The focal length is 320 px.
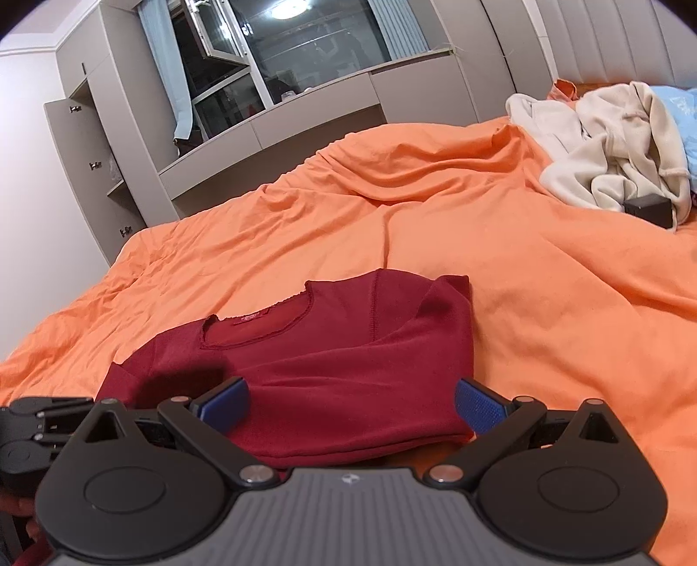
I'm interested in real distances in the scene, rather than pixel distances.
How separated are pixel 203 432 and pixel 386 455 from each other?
0.486 feet

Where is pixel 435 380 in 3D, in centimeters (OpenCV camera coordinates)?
(5.7, 5.3, 21.2)

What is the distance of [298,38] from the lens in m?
1.88

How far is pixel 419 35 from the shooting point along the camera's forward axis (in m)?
1.48

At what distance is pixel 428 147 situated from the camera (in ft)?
2.05

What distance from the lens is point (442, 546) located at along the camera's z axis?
37mm

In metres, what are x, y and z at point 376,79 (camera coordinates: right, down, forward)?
(0.122, -1.131, 1.341)

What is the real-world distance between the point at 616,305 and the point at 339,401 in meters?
0.22

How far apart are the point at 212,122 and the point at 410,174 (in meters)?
2.20

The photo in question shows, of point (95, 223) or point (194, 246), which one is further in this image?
point (95, 223)

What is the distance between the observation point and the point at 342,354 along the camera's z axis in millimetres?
271

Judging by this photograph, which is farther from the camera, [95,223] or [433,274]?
[95,223]

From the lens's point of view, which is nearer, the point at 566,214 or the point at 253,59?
the point at 566,214

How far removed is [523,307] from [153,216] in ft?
7.13

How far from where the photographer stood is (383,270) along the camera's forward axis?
34.2cm

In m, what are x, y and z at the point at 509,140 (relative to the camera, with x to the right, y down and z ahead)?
(0.313, -0.326, 0.530)

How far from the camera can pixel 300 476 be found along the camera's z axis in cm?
5.6

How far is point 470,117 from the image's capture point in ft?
4.60

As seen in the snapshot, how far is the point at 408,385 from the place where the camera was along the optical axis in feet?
0.71

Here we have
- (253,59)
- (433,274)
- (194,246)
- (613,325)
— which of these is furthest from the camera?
(253,59)

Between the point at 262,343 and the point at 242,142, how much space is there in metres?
1.59

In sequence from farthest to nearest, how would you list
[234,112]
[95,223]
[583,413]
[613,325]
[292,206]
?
1. [234,112]
2. [95,223]
3. [292,206]
4. [613,325]
5. [583,413]

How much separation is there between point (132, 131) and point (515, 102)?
205.9cm
